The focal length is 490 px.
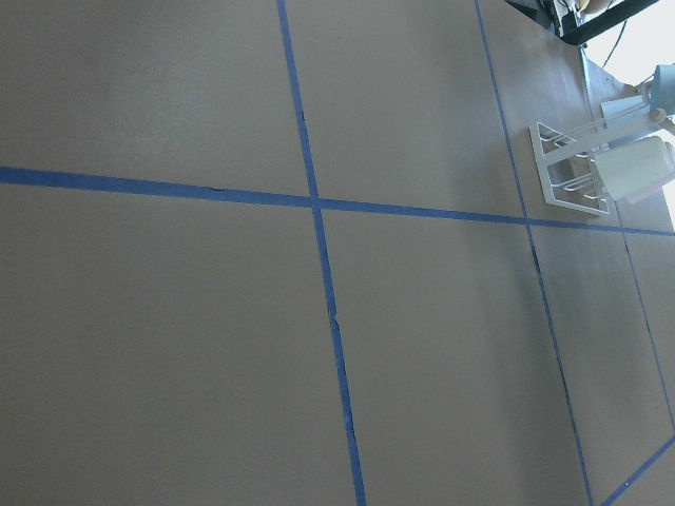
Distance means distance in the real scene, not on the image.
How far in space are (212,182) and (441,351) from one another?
0.284 m

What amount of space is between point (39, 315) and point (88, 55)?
0.175m

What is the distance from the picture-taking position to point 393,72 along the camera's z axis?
56.3 cm

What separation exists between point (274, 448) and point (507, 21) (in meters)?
0.791

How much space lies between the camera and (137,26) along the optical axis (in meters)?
0.355

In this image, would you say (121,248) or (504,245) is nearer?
(121,248)

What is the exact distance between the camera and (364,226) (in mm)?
467

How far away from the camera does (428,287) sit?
511 mm

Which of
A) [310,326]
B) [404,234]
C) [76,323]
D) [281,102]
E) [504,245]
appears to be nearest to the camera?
[76,323]

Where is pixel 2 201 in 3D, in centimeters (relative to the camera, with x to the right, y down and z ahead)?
(-18.7, -3.0, 27.2)

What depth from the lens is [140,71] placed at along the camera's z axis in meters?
0.348

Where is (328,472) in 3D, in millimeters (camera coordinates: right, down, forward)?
(-7, 166, 375)

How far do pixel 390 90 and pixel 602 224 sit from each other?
0.572 m

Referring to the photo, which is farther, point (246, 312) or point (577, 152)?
point (577, 152)

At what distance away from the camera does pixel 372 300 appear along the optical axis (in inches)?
17.73

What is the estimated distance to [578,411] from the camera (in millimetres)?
668

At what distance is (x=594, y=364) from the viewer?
2.421ft

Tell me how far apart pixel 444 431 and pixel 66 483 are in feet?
1.086

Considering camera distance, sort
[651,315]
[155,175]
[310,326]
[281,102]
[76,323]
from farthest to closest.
[651,315] → [281,102] → [310,326] → [155,175] → [76,323]

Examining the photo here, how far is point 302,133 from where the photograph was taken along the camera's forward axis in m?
0.441

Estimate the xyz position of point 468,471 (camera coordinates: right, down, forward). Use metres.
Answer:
(0.129, 0.214, 0.485)

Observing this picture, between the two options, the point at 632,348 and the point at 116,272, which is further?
the point at 632,348

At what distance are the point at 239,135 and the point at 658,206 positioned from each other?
3.856 feet
